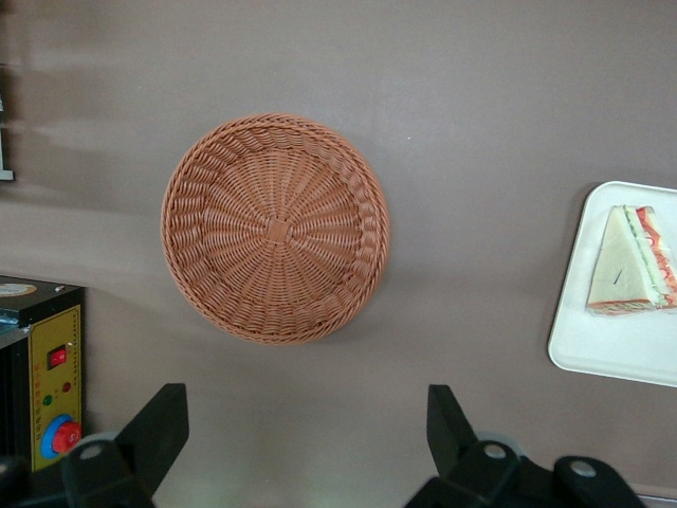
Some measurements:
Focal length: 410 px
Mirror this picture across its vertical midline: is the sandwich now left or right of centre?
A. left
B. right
A. left
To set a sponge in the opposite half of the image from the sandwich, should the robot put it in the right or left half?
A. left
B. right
A. left
